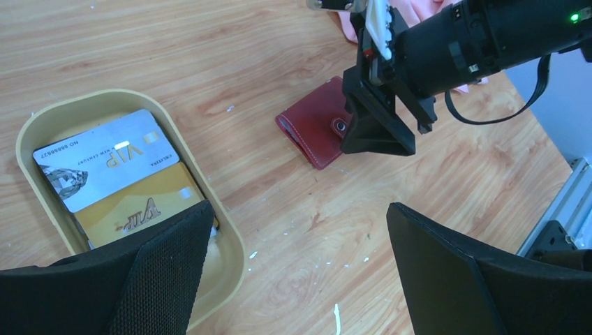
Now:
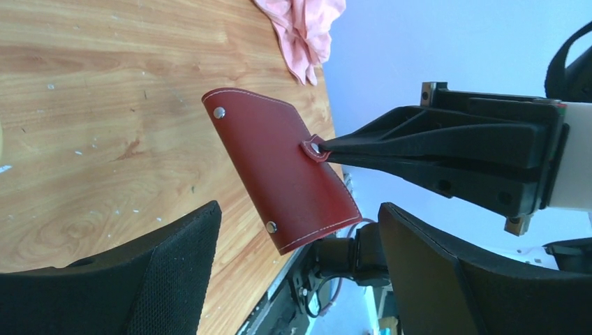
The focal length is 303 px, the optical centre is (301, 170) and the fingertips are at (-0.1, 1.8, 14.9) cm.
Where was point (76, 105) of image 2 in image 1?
[278, 204]
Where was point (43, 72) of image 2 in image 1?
[259, 193]
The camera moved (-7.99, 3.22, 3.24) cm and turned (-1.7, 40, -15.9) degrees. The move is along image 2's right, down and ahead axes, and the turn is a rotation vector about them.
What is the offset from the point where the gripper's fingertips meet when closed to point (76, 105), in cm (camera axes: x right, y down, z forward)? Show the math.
Match in image 1: (278, 204)
Lens distortion: small
Corrected for the turn = (278, 204) rotated by (1.7, -40, 15.9) degrees = (-4, 157)
Parallax in x = -4 − 76 = -80 px
Pixels from centre = -4 − 301 = -305 px
Depth = (focal length × move right − pixels from centre × move ahead) ÷ parallax = (303 × (-7.99) − (-305) × 3.24) ÷ (-80) = (-2420.97 − (-988.2)) ÷ (-80) = -1432.77 ÷ (-80) = 17.9 cm
Right of the camera ≈ -13.5 cm
Down from the camera ≈ -3.9 cm
From the fingertips = (right, down, depth) − fingertips = (-13.5, -3.9, 17.9) − (-0.1, 1.8, 14.9) = (-13.4, -5.7, 3.0) cm
Between the fingers? no
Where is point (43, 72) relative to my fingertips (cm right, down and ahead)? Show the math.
Match in image 1: (259, 193)
Lens distortion: small
Corrected for the turn = (259, 193) rotated by (1.7, -40, 15.9) degrees = (-37, 134)
Parallax in x = -37 − 43 = -80 px
Pixels from centre = -37 − 301 = -338 px
Depth = (focal length × move right − pixels from centre × move ahead) ÷ parallax = (303 × (-7.99) − (-338) × 3.24) ÷ (-80) = (-2420.97 − (-1095.12)) ÷ (-80) = -1325.85 ÷ (-80) = 16.6 cm
Right of the camera ≈ -14.4 cm
Down from the camera ≈ -5.4 cm
From the fingertips = (right, down, depth) − fingertips = (-14.4, -5.4, 16.6) − (-0.1, 1.8, 14.9) = (-14.3, -7.2, 1.7) cm
Between the fingers? no
